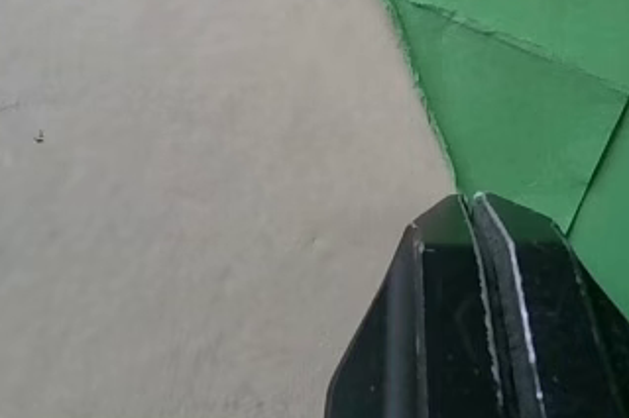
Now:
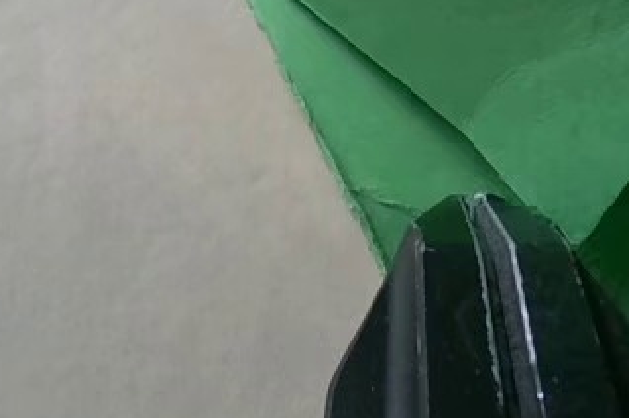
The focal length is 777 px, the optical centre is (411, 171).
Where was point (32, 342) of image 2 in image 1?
[96, 103]
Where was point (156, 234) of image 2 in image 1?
[210, 22]
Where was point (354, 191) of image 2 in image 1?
[392, 1]
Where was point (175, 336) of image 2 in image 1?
[219, 110]
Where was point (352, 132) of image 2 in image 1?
out of view
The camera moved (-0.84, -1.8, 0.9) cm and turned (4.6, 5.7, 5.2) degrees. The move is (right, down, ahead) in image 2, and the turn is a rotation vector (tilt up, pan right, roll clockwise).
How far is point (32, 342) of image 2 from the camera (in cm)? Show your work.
Match in image 1: (96, 103)
Lens distortion: small
With the camera's turn undone = (96, 103) rotated by (-4.6, -5.7, -5.2) degrees = (1, 197)
Parallax in y = 197 − 342 = -145 px
Pixels from centre = 197 − 171 = 26 px
Depth = (focal length × move down − pixels from centre × move ahead) ÷ parallax = (777 × (-1.8) − 26 × 0.9) ÷ (-145) = (-1398.6 − 23.4) ÷ (-145) = -1422 ÷ (-145) = 9.8 cm
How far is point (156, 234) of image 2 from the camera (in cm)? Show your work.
Match in image 1: (210, 22)
Lens distortion: small
With the camera's turn undone = (210, 22) rotated by (-4.6, -5.7, -5.2) degrees = (118, 105)
Parallax in y = 105 − 234 = -129 px
Pixels from centre = 105 − 171 = -66 px
Depth = (focal length × move down − pixels from centre × move ahead) ÷ parallax = (777 × (-1.8) − (-66) × 0.9) ÷ (-129) = (-1398.6 − (-59.4)) ÷ (-129) = -1339.2 ÷ (-129) = 10.4 cm
